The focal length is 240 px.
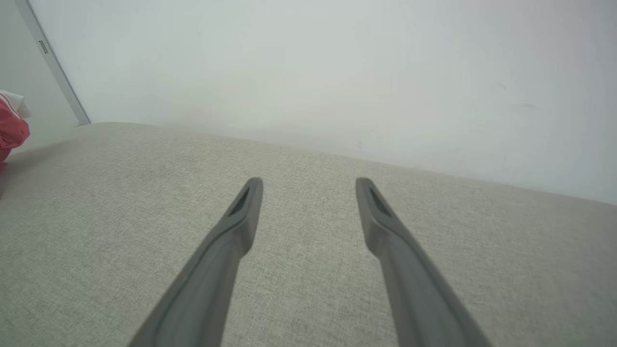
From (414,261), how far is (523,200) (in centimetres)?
33.4

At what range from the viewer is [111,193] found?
0.29 m

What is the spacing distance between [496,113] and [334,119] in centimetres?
29.5

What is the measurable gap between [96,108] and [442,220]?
1.06 m

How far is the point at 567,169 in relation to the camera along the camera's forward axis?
1.340 feet

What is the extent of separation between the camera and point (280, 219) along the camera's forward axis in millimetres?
253

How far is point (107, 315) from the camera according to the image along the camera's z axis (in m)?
0.17

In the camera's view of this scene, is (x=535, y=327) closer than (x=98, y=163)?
Yes

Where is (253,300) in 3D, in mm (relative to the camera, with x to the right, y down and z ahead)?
(-42, 101, 183)

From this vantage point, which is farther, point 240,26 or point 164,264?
point 240,26

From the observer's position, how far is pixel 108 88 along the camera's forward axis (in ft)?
2.32

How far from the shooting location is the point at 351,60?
44.0 centimetres

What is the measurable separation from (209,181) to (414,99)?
0.38 m

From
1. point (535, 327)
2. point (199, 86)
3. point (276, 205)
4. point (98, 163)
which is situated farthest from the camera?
point (199, 86)

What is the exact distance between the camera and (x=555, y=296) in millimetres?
182

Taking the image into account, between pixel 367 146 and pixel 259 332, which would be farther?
pixel 367 146

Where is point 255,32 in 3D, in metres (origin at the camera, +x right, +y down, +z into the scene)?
(-0.105, -0.281, 0.470)

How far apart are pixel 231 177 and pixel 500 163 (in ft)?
1.62

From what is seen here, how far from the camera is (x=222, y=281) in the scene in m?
0.07

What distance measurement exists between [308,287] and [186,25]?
594 millimetres

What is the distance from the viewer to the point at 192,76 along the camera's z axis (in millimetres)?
579

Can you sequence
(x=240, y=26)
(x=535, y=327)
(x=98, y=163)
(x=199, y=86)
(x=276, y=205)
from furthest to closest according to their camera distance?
(x=199, y=86) → (x=240, y=26) → (x=98, y=163) → (x=276, y=205) → (x=535, y=327)

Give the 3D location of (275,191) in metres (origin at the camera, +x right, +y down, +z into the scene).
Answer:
(-0.040, 0.025, 0.292)
